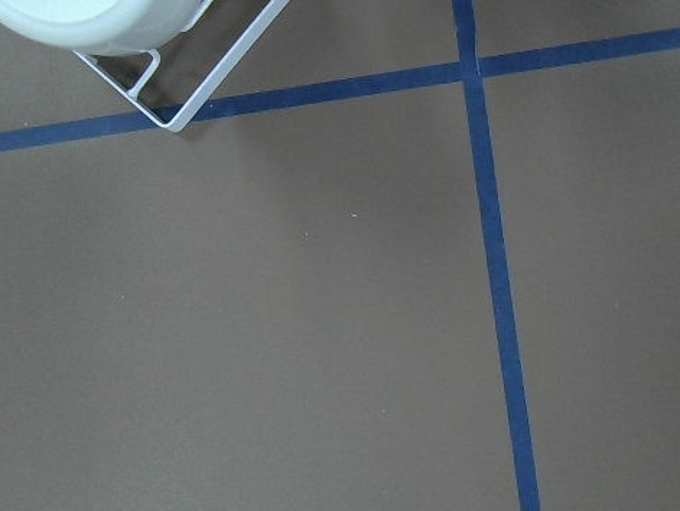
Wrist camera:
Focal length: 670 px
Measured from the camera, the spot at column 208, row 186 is 13.6 in away.
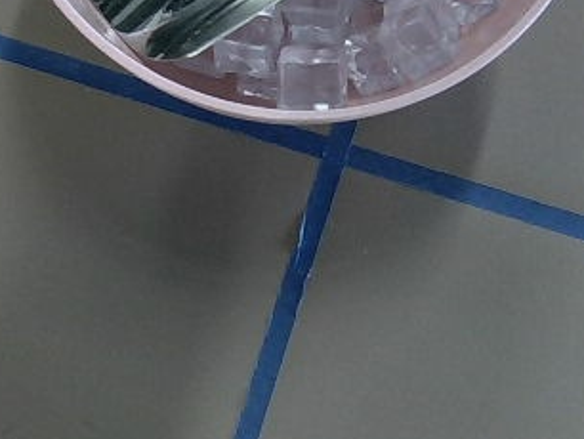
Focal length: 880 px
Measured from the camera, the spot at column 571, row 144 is 15.1 in away.
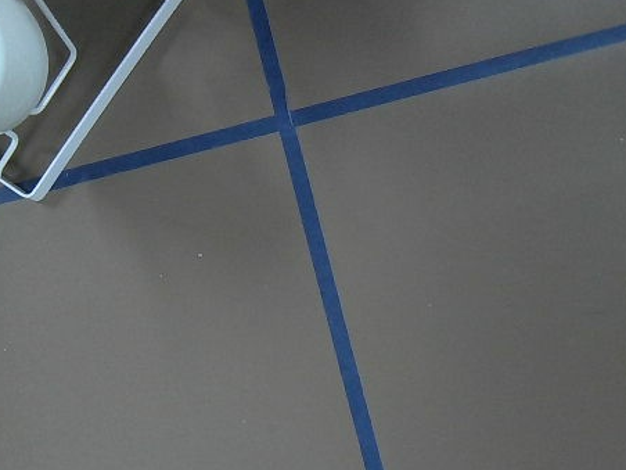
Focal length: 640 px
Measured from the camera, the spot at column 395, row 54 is 15.2 in away.
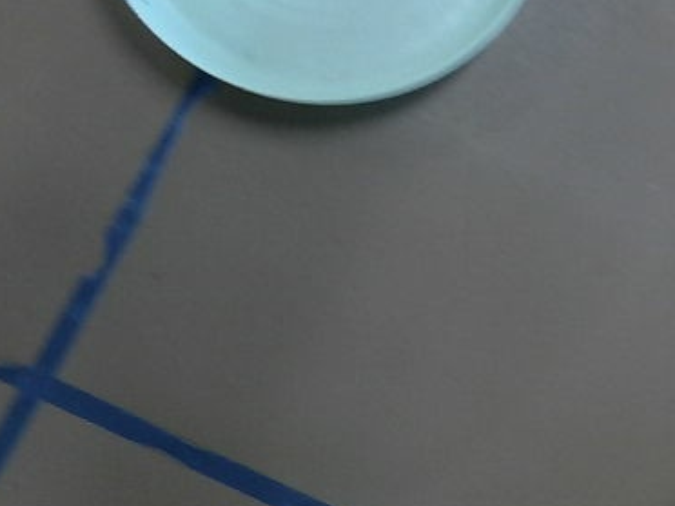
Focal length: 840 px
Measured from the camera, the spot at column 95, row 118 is 13.5 in away.
